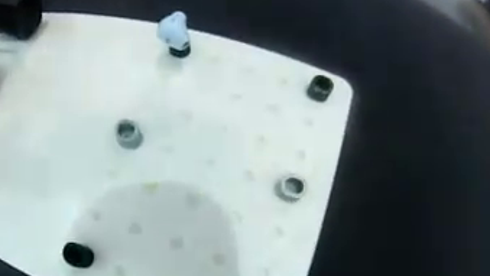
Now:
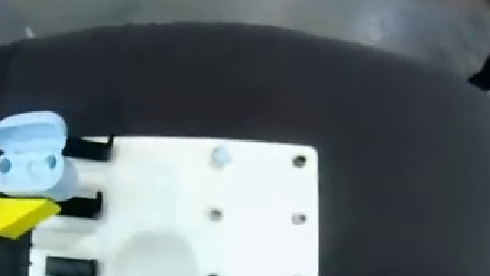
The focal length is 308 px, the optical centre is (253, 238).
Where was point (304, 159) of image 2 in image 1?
[328, 86]
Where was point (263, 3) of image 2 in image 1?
hidden
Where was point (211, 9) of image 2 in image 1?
out of view
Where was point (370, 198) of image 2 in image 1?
[429, 195]
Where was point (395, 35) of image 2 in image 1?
hidden
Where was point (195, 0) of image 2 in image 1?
out of view
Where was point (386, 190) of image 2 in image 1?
[455, 191]
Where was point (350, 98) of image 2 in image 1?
[418, 47]
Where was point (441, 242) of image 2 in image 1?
out of view
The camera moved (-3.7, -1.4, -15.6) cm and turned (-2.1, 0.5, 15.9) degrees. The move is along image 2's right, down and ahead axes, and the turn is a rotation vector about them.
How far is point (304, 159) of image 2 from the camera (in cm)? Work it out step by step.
Match in image 1: (328, 86)
Lens distortion: too large to triangulate
Depth ≈ 29.9 cm
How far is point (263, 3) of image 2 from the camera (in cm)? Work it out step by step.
Match in image 1: hidden, so can't triangulate
Depth ≈ 118.1 cm
